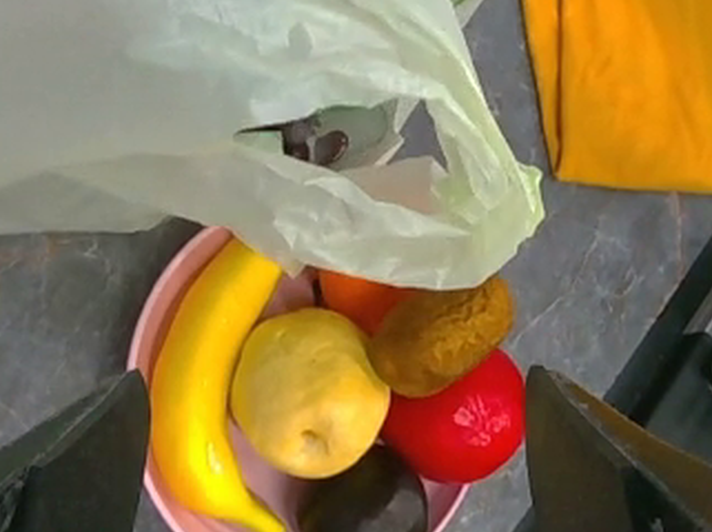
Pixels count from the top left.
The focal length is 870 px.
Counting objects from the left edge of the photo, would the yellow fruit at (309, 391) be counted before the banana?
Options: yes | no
no

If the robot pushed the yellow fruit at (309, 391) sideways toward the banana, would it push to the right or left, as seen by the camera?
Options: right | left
left

